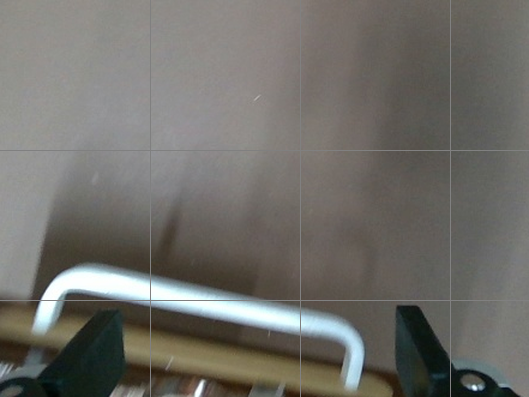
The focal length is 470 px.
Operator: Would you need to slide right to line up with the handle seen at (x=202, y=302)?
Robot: no
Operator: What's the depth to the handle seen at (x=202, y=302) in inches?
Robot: 12.0 in
